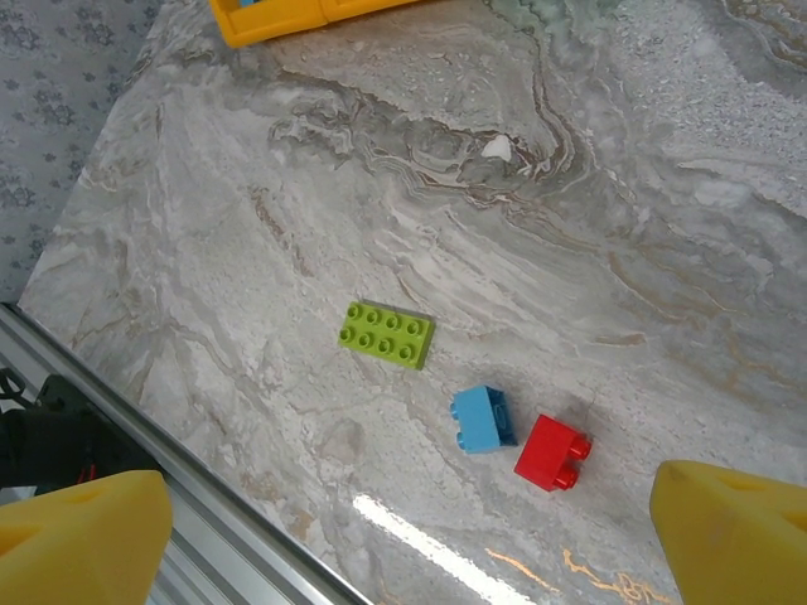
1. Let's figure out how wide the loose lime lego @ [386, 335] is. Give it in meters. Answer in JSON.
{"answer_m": 0.033}
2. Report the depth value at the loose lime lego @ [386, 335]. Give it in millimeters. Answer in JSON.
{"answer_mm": 320}
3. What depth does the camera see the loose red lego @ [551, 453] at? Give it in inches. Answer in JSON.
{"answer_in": 9.2}
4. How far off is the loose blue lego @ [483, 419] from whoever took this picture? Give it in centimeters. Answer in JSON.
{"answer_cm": 25.3}
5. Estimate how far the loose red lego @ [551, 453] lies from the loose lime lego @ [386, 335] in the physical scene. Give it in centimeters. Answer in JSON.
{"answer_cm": 12.9}
